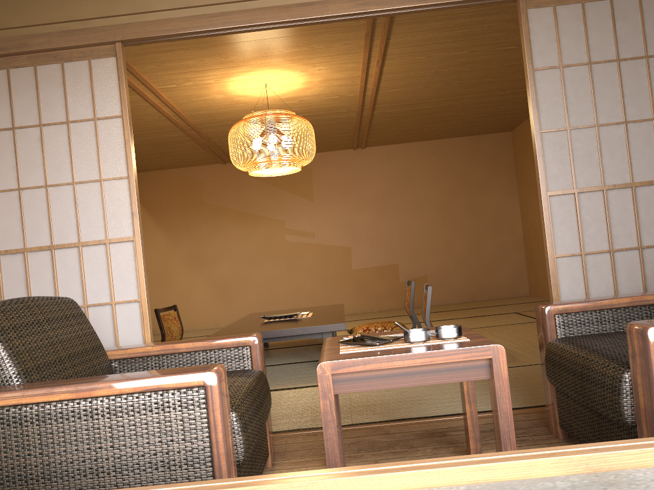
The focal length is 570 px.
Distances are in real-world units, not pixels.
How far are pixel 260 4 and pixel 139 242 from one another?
1287mm

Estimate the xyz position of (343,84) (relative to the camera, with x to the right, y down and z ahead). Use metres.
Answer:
(0.16, -1.66, 5.47)

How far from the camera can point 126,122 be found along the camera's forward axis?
2.69m

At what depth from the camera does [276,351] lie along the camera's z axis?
5484mm

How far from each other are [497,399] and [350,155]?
7.28 metres

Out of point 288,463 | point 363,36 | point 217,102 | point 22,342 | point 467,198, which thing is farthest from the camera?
point 467,198

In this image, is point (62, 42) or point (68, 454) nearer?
point (68, 454)

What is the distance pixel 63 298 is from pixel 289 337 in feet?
7.06

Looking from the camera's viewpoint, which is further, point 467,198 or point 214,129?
point 467,198

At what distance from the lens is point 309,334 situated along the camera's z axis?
163 inches

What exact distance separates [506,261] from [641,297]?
21.3 feet

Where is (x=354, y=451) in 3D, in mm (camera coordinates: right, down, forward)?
(112, 804, 2332)

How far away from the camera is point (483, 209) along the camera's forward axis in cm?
855

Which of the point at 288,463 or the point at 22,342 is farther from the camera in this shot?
the point at 288,463

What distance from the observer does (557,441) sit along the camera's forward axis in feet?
7.19

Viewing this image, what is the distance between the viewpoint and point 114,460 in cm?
150

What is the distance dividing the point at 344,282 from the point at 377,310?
2.16ft

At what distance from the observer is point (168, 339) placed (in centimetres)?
536

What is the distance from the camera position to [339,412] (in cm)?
208

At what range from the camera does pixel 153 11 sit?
275 centimetres

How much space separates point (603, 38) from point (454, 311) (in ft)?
14.3

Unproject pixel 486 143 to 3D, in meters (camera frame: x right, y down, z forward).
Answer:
(2.41, -1.70, 8.56)

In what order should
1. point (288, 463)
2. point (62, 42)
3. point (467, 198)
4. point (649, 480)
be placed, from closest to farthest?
point (649, 480)
point (288, 463)
point (62, 42)
point (467, 198)
